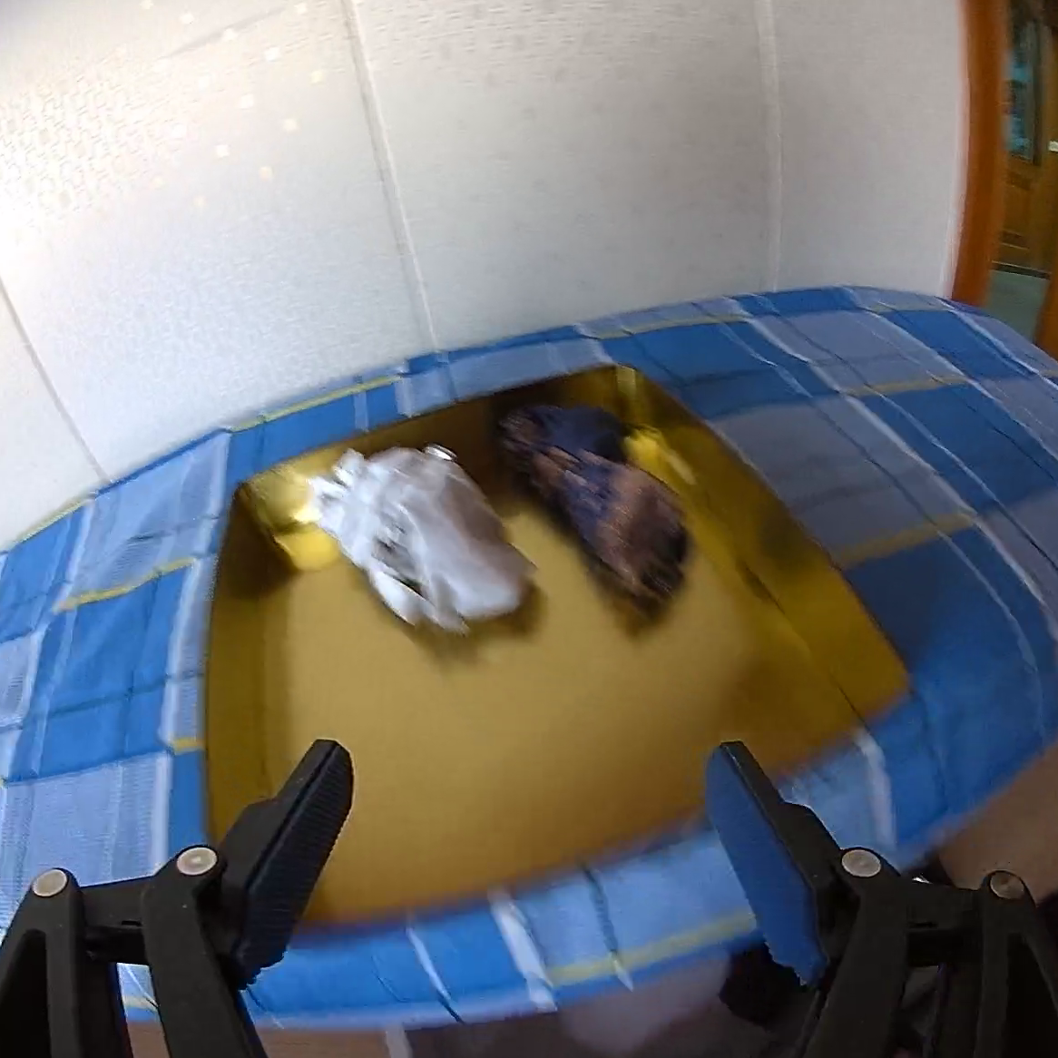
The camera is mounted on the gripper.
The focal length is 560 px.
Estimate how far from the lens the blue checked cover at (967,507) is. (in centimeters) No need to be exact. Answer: 27 centimeters or so.
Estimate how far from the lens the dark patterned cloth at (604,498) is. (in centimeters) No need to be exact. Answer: 27 centimeters or so.
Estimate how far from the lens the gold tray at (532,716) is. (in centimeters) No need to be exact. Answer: 25 centimeters or so.
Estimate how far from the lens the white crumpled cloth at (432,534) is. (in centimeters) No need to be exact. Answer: 27 centimeters or so.
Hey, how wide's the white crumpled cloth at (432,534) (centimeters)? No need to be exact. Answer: I'd put it at 8 centimeters.
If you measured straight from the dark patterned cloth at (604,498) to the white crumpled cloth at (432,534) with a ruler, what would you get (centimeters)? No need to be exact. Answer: Looks like 8 centimeters.
